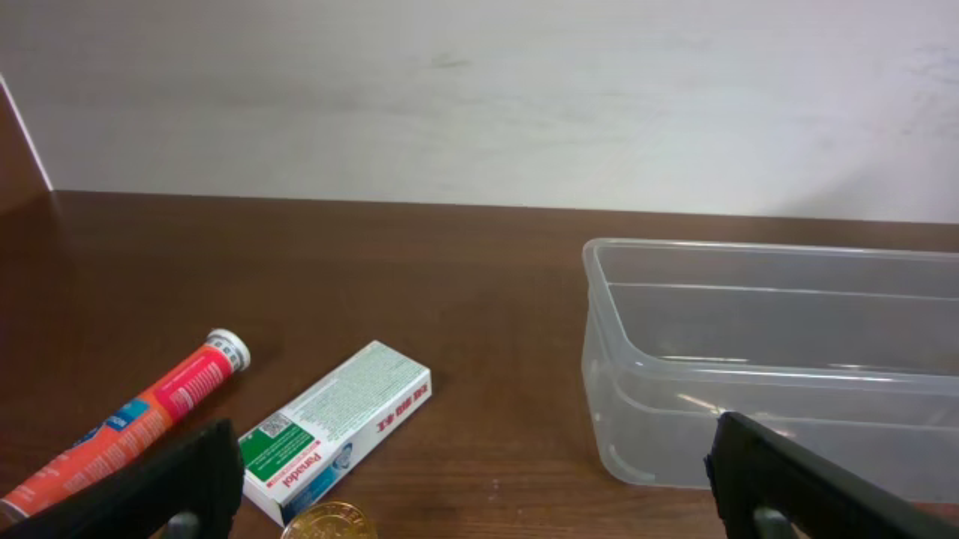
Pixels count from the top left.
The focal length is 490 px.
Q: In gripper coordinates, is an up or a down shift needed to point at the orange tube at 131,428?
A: down
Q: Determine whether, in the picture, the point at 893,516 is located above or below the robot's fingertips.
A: Below
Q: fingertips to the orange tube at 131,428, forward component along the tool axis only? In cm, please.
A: 13.6
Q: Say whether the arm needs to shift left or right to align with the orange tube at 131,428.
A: left
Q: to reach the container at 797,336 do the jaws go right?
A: Yes
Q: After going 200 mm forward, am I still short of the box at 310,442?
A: No
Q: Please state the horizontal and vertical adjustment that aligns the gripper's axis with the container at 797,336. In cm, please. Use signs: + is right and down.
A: 24.0, 13.3
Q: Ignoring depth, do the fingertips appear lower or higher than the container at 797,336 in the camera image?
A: Lower
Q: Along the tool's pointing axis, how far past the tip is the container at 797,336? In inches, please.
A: 9.3
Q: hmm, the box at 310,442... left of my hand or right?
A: left
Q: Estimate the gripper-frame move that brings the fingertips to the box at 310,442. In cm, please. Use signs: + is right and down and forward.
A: -9.4, 13.1, 12.8
